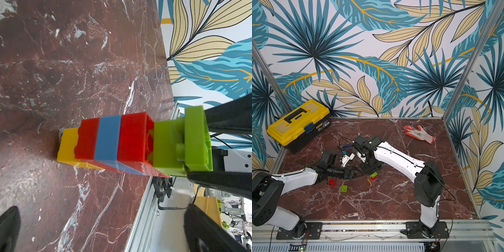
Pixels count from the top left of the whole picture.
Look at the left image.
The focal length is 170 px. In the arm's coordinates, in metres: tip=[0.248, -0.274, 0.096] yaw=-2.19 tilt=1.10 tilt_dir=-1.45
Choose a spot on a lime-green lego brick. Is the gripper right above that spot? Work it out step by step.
Lime-green lego brick: pixel (183, 146)
Spot straight below the gripper: (22, 191)
Offset right in the picture ~ 0.019 m
Offset up in the picture ~ 0.034 m
Picture right, in the arm's axes = (cos(yaw), sin(yaw)) = (cos(-2.19), sin(-2.19)) = (-0.580, -0.814)
Picture up, in the arm's axes = (-sin(yaw), cos(yaw)) = (0.814, -0.580)
Move = offset right * picture right + offset up * picture up = 0.019 * (-0.580, -0.814) + 0.034 * (0.814, -0.580) = (0.017, -0.035) m
Goal = tip + move = (0.248, -0.274) + (0.017, -0.035) = (0.265, -0.309) m
Distance to move = sqrt(0.017**2 + (-0.035)**2) = 0.039 m
Lined up (within 0.02 m)? 0.039 >= 0.02, so no
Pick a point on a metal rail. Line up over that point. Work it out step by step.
Metal rail: pixel (138, 216)
Spot straight below the gripper: (22, 191)
Offset right in the picture ~ 0.235 m
Offset up in the picture ~ -0.084 m
Picture right, in the arm's axes = (cos(yaw), sin(yaw)) = (cos(-2.19), sin(-2.19)) = (-0.580, -0.814)
Picture up, in the arm's axes = (-sin(yaw), cos(yaw)) = (0.814, -0.580)
Move = offset right * picture right + offset up * picture up = 0.235 * (-0.580, -0.814) + (-0.084) * (0.814, -0.580) = (-0.205, -0.143) m
Goal = tip + move = (0.248, -0.274) + (-0.205, -0.143) = (0.043, -0.417) m
Distance to move = sqrt((-0.205)**2 + (-0.143)**2) = 0.250 m
Lined up before the move (within 0.02 m)? 0.250 >= 0.02, so no
